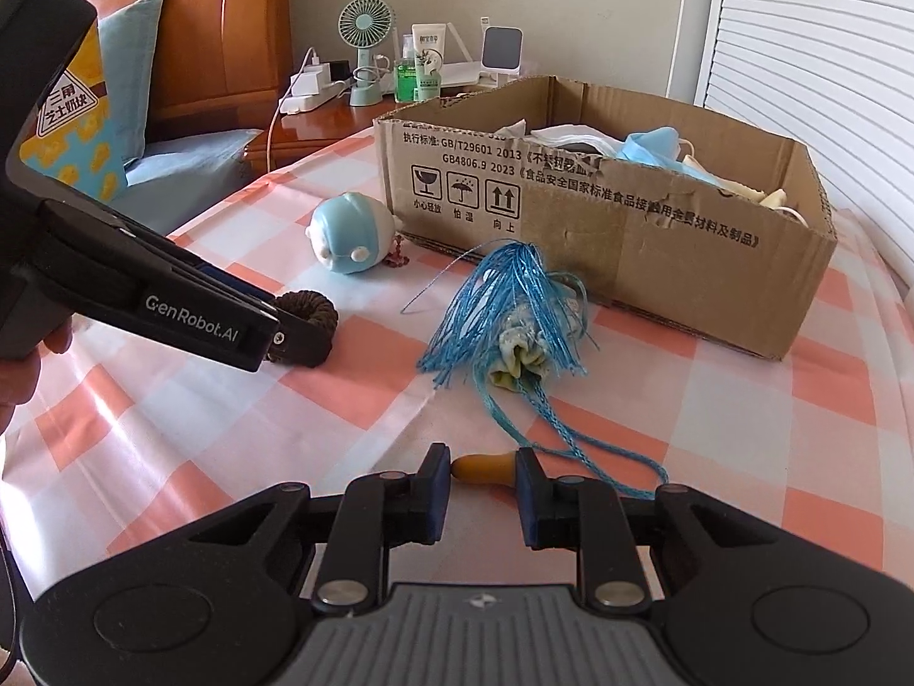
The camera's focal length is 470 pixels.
Question: What's farther from the viewpoint: the bed headboard @ (223, 48) or the cardboard box @ (654, 241)?
Answer: bed headboard

Question: Depth reading at the pale blue round plush toy @ (349, 230) in centimeters?
Answer: 23.9

Question: Jaw opening for the pale blue round plush toy @ (349, 230) in centimeters?
Answer: 4.8

